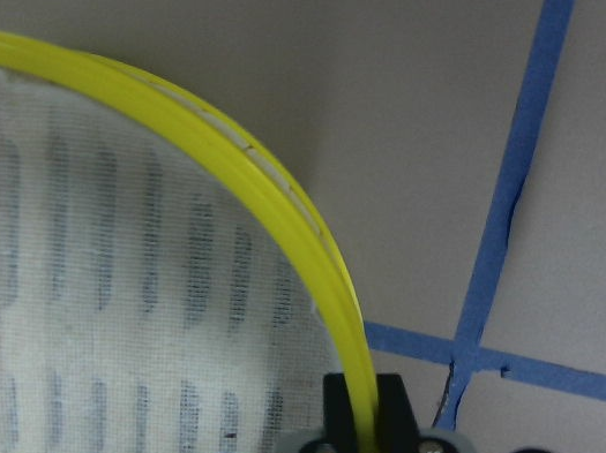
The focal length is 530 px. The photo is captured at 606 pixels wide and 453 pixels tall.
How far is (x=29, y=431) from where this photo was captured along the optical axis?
0.572ft

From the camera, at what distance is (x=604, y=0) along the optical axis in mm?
165

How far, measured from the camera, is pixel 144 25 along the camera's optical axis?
17.6 cm

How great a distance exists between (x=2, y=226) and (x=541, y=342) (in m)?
0.181

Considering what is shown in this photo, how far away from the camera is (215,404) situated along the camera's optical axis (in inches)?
6.68

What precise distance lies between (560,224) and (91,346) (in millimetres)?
158

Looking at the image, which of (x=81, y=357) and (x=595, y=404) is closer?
(x=81, y=357)

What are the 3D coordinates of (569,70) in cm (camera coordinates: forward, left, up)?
(17.0, -8.8, 5.1)

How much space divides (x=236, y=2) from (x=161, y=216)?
75 mm

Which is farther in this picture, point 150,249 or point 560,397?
point 560,397

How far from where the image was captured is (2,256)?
0.160m

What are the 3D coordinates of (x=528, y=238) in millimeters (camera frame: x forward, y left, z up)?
(183, -78, -4)

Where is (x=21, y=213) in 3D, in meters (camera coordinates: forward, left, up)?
(0.157, 0.081, 0.004)

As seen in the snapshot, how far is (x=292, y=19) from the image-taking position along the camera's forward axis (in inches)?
6.80

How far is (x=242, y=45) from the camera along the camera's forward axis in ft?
0.575

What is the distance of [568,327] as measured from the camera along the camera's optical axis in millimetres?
189

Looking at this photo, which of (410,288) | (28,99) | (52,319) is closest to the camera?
(28,99)

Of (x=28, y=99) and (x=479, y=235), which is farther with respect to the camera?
(x=479, y=235)

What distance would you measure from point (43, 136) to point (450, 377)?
0.155 meters

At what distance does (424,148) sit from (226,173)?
8.5 cm

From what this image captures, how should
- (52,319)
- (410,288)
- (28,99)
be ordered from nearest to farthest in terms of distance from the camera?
(28,99) → (52,319) → (410,288)

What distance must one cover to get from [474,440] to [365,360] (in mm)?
94

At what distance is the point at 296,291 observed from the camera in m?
0.156
